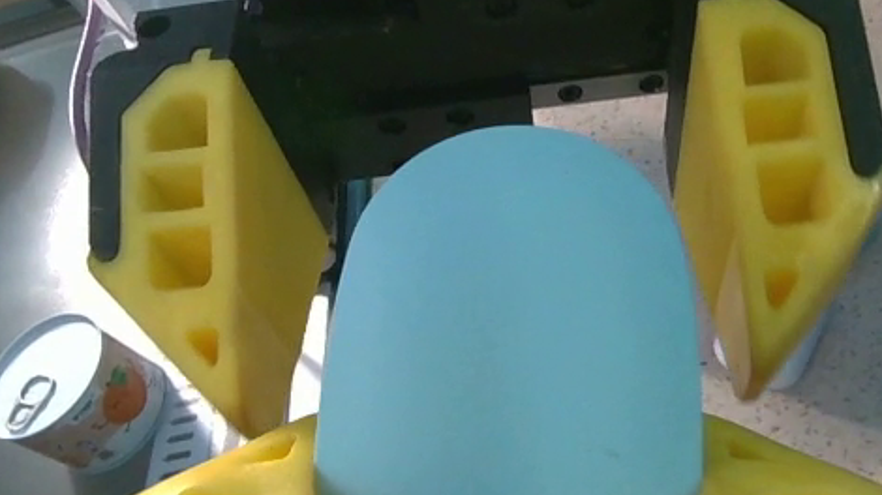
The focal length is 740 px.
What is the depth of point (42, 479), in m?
0.45
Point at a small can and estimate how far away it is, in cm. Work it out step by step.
Pixel: (60, 389)
Edge pixels: (50, 456), (101, 331)
Span in the image = √((101 - 50)² + (456 - 331)²) = 135 px
Real span ≈ 7.2 cm
Distance from the camera = focal length × real span / span in the image = 740 × 7.2 / 135 = 39.5 cm
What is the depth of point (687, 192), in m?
0.14
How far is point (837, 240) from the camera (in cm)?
10.8
